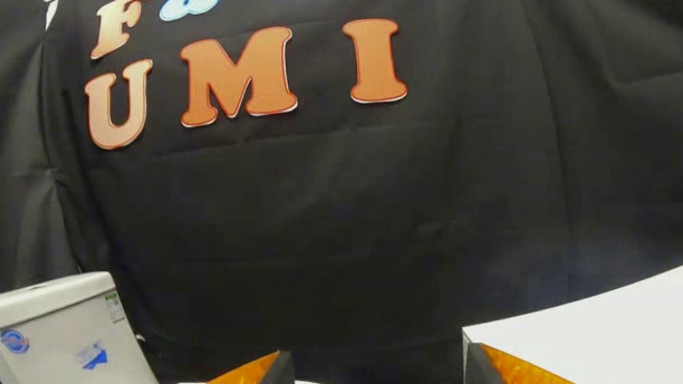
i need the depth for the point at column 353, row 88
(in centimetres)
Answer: 114.5 centimetres.
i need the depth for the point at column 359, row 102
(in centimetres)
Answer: 114.8 centimetres.
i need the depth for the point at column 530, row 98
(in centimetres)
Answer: 108.8 centimetres.
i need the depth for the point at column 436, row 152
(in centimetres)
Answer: 114.4 centimetres.
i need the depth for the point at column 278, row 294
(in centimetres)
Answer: 124.9 centimetres.
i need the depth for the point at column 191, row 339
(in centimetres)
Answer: 132.3 centimetres.
